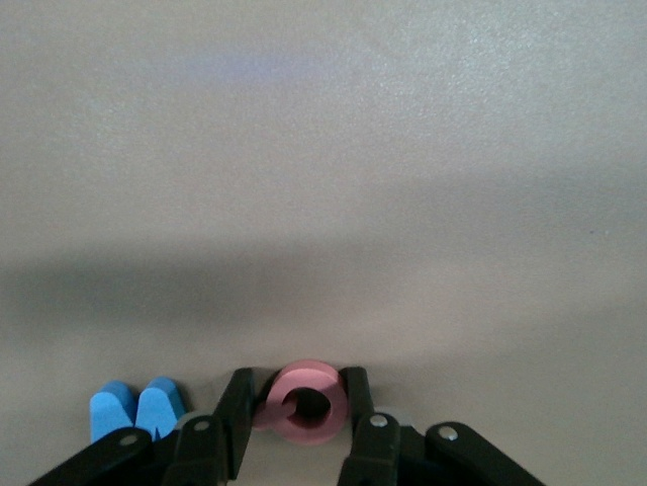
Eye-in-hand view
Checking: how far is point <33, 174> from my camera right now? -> Around 14.2 centimeters
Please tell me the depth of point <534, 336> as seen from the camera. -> Around 15.3 centimeters
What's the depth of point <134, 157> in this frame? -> Around 14.1 centimeters
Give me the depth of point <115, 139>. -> Around 14.0 centimeters
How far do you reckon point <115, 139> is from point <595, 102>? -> Around 17.3 centimeters
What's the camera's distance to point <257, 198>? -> Around 14.4 centimeters
